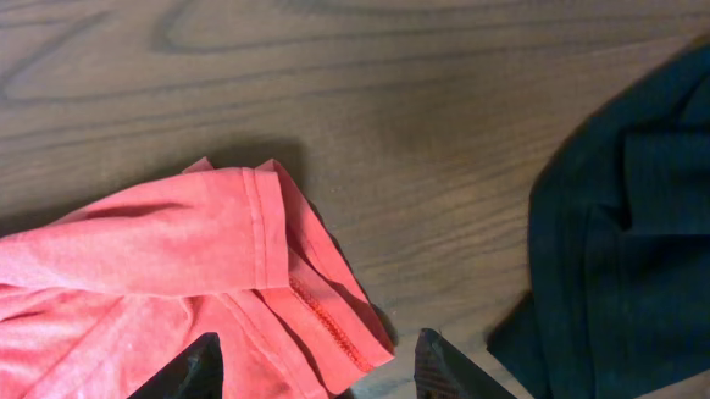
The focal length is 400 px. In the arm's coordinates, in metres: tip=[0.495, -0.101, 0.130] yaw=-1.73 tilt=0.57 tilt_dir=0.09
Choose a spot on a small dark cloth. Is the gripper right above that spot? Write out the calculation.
Small dark cloth: at (603, 339)
Going straight down, the gripper lands at: (352, 308)
Gap right in the image ≈ 0.123 m
Gap up in the image ≈ -0.012 m
Image right, in the arm's axes = (cos(yaw), sin(yaw)) = (cos(-1.73), sin(-1.73)) = (-0.159, -0.987)
Image up, in the arm's axes = (-sin(yaw), cos(yaw)) = (0.987, -0.159)
Move = gap right × image right + gap up × image up = 0.123 × (-0.159, -0.987) + (-0.012) × (0.987, -0.159) = (-0.031, -0.119) m
Target = tip + move = (0.495, -0.101) + (-0.031, -0.119) = (0.464, -0.220) m
Distance to move = √((-0.031)² + (-0.119)²) = 0.123 m
Lined up (within 0.02 m)? 0.123 ≥ 0.02, so no
